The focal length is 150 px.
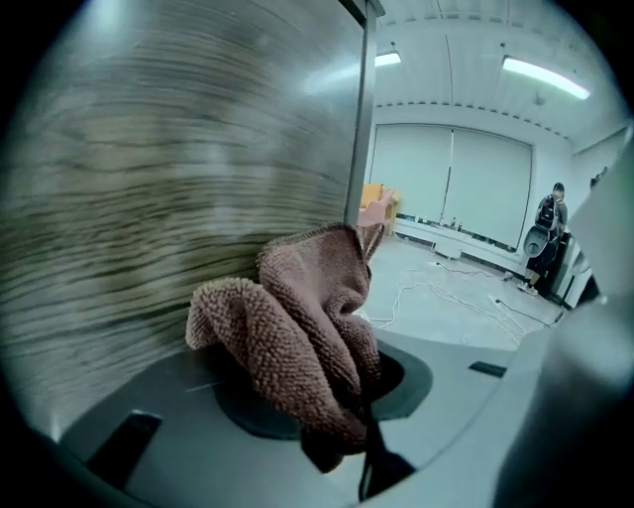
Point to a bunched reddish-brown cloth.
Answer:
(298, 328)

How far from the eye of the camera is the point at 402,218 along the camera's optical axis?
9.493 feet

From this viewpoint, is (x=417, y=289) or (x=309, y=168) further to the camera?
(x=417, y=289)

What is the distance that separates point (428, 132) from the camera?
2.065 meters

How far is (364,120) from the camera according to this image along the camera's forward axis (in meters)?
0.089

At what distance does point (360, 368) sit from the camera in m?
0.068

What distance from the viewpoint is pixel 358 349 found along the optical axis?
0.073 meters

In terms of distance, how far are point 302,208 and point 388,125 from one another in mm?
3945

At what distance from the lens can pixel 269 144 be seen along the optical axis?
69 mm

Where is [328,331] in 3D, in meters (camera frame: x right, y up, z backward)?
(0.005, -0.039, -0.069)

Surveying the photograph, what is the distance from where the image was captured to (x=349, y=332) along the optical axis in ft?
0.257

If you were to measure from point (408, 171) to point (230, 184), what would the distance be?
3.526m

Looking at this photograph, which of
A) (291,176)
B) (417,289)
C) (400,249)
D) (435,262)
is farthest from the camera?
(400,249)

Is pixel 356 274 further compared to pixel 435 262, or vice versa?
pixel 435 262

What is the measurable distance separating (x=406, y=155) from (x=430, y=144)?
21.08 inches

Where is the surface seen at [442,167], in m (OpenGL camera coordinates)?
(2.357, 1.643, -2.140)

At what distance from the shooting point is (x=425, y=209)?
2565 mm

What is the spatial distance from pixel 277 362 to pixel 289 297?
3.0cm
